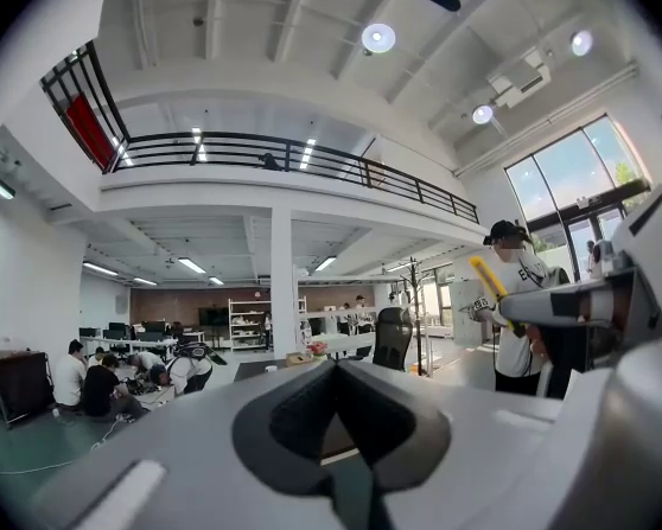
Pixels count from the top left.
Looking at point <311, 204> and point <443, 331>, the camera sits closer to point <311, 204>.
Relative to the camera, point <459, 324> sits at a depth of 415 cm.
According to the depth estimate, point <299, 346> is 166 cm from the camera.
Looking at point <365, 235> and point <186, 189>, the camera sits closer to point <186, 189>.
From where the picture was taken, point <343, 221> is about 228 cm away.
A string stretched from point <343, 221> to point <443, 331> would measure 520 cm.
